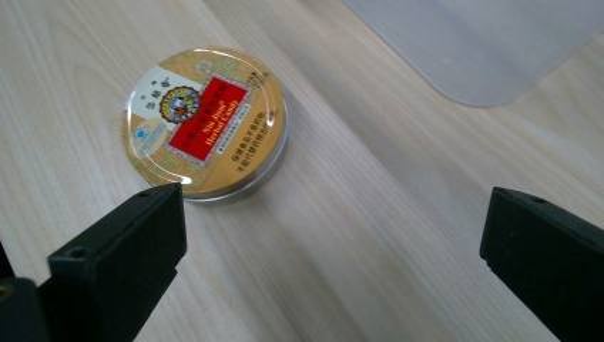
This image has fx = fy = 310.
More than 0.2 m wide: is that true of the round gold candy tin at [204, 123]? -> No
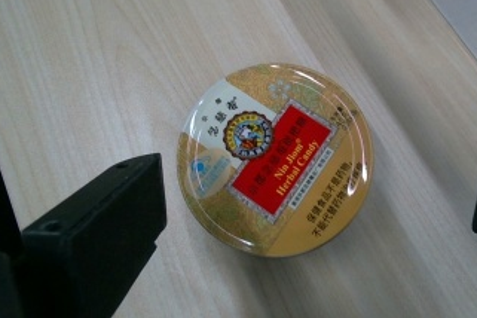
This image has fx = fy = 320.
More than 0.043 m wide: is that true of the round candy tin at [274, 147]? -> Yes
